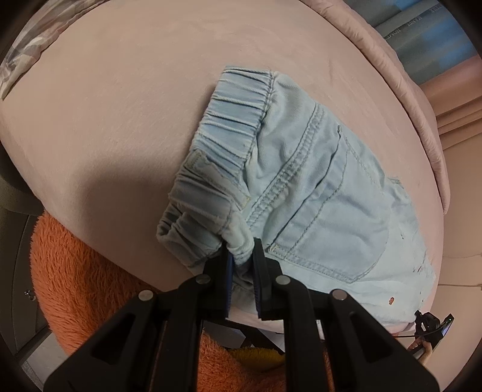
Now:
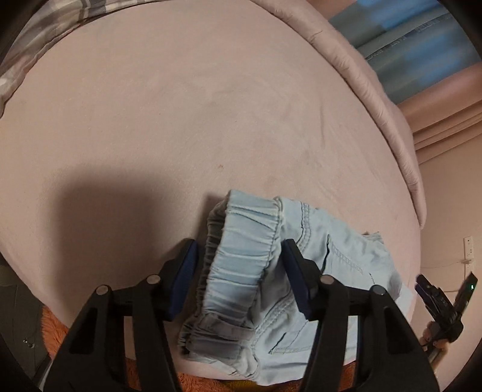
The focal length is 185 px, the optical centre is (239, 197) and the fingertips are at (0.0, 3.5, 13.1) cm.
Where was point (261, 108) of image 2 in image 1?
[266, 46]
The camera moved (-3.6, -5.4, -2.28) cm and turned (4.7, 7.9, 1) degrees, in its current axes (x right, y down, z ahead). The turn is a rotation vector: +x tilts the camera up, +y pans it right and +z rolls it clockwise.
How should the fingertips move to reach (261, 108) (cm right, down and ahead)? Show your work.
Match in image 1: (266, 46)
Lens distortion: too large to triangulate
Estimated depth ≈ 20.6 cm
Right of the camera ≈ 2.6 cm
Down from the camera ≈ -11.0 cm
Offset = (right, down, depth) − fingertips = (2.6, -11.0, 20.6) − (0.0, 3.5, 13.1) = (2.6, -14.5, 7.5) cm
Is that point where the fingertips would close? no
